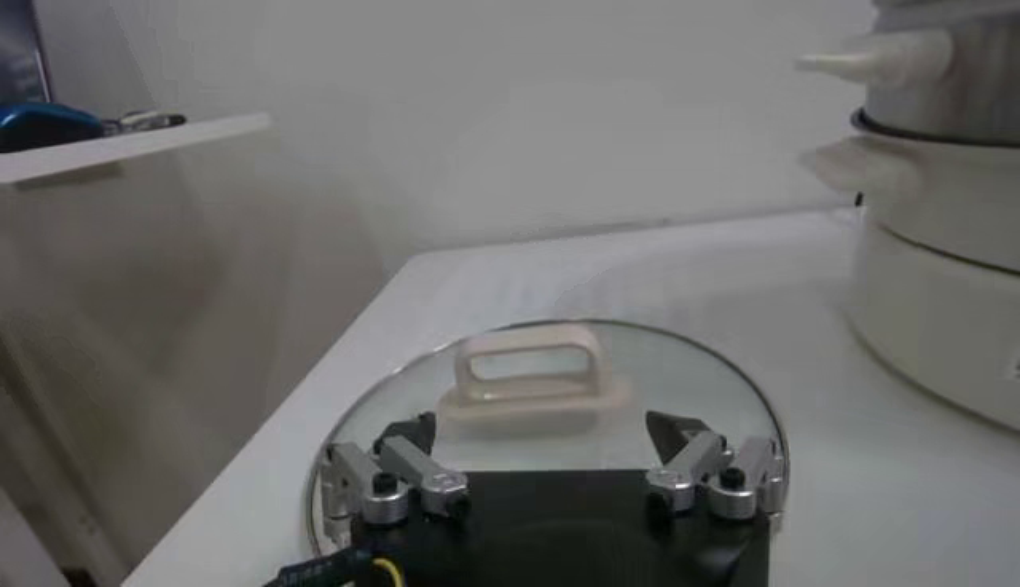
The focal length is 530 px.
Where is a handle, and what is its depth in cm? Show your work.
Pixel: (539, 386)
Opposite edges: (454, 370), (605, 357)
Apparent size = √((605 − 454)² + (370 − 357)²) = 152 px
True size ≈ 8.9 cm
Distance = focal length × true size ÷ apparent size = 530 × 8.9 ÷ 152 = 31.0 cm
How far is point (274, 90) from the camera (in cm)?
66.0
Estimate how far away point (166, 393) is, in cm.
89.7
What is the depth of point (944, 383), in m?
0.284
